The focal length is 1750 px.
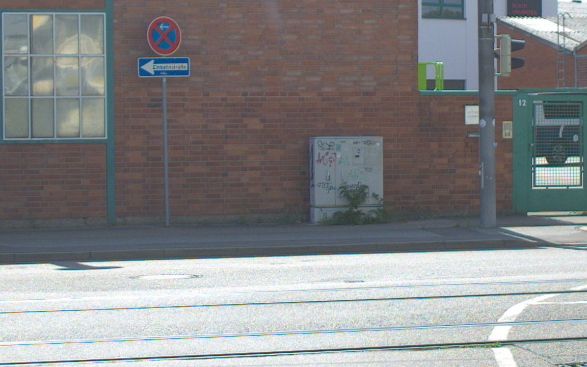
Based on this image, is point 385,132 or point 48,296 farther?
point 385,132

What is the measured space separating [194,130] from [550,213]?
5910mm

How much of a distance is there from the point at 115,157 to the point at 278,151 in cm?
260

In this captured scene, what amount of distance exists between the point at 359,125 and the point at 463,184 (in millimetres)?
1981

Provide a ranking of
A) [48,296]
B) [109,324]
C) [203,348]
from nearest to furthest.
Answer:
1. [203,348]
2. [109,324]
3. [48,296]

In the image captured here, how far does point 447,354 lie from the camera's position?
10.9m

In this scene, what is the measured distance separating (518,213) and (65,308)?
15.4 meters

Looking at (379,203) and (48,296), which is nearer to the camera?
(48,296)

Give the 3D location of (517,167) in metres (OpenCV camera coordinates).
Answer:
(3.67, -0.25, 28.60)

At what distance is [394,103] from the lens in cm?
2816

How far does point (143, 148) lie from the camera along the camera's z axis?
89.8 feet

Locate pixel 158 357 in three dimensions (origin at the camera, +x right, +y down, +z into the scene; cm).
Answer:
(-84, 108, 1094)

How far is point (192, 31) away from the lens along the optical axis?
89.0ft

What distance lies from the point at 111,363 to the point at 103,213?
16.7 m

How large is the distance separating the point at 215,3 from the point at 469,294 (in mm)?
13535

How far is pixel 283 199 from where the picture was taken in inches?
1097

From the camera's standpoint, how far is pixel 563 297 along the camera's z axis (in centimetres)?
1439

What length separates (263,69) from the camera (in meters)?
27.7

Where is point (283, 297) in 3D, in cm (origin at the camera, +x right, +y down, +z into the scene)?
(-8, 94, 1456)

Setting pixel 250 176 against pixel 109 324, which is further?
pixel 250 176

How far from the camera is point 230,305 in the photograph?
45.8ft

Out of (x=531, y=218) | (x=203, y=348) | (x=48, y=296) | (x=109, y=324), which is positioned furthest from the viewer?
(x=531, y=218)

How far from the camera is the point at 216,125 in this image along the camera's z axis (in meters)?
27.6
